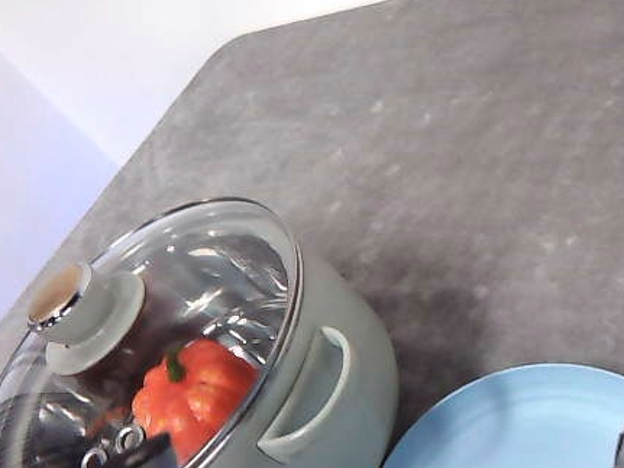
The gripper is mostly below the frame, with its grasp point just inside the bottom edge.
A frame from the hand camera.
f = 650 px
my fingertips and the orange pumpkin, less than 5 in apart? no
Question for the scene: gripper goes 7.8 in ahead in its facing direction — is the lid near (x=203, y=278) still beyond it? yes
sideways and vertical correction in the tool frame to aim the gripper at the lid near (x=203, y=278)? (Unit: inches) Shift 5.5 in left and 2.7 in down.
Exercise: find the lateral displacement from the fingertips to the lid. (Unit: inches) I'd say 5.5 in left.
